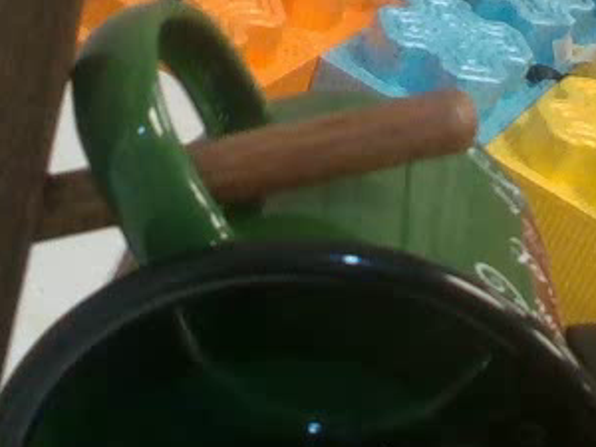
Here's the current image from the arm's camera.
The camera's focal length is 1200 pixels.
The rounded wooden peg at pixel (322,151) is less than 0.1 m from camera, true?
no
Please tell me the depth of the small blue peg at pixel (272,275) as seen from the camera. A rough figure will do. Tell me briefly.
There isn't a small blue peg in this view.
